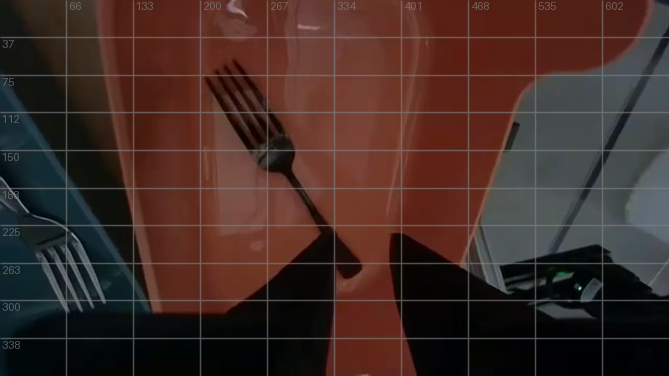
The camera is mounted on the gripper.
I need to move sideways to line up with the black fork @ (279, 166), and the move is 50mm left.
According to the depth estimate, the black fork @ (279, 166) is 235mm from the camera.
